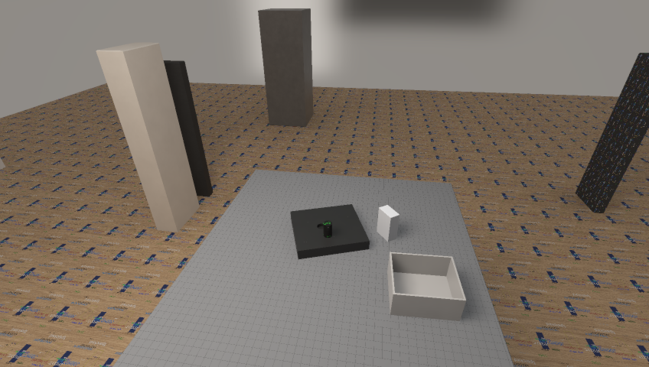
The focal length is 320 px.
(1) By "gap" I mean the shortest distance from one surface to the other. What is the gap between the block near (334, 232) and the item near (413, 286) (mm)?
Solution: 90
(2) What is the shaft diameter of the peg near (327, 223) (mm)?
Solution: 24
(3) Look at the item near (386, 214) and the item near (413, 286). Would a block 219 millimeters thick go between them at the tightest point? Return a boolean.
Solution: False
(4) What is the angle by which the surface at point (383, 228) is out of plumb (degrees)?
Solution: 0
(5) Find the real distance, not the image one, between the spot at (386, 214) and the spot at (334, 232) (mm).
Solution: 154
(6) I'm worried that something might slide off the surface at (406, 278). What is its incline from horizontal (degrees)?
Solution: 0
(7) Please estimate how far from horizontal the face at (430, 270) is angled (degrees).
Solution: 90
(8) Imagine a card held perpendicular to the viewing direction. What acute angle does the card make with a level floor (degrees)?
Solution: 59
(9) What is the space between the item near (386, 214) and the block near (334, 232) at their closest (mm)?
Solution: 46
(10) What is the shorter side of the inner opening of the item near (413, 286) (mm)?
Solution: 120
